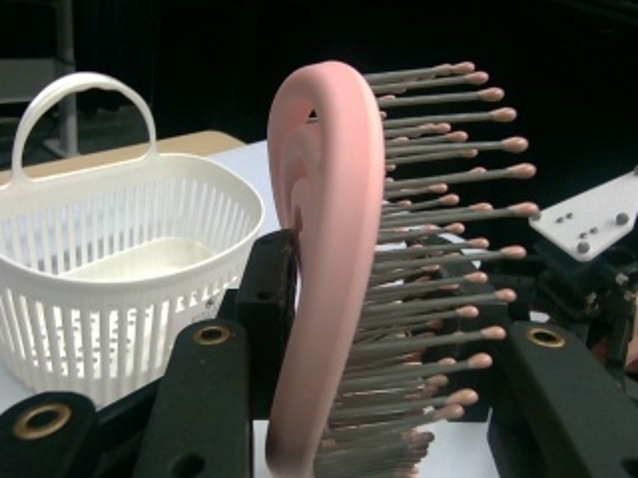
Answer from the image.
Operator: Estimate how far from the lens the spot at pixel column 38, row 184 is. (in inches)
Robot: ~9.4 inches
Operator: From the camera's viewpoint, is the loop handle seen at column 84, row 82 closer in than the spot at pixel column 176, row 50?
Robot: yes
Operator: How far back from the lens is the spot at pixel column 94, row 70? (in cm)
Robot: ~200.2 centimetres
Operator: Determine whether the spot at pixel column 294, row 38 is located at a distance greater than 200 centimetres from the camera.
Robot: no
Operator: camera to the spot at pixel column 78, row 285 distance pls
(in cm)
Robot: ~18.5 centimetres
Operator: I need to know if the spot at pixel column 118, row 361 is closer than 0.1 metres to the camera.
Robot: no
